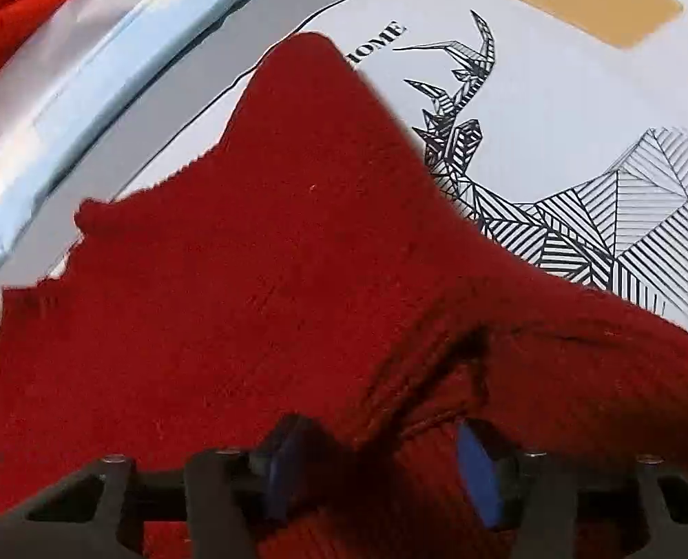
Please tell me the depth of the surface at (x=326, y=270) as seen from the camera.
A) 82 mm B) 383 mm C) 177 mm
C)
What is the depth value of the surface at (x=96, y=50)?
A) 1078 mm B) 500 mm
B)
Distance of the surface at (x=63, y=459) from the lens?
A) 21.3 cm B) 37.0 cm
A)
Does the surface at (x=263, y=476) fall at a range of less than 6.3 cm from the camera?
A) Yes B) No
B)
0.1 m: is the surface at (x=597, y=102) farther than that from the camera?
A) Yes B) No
A)
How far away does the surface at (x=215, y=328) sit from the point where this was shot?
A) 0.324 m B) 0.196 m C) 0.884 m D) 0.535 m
B)
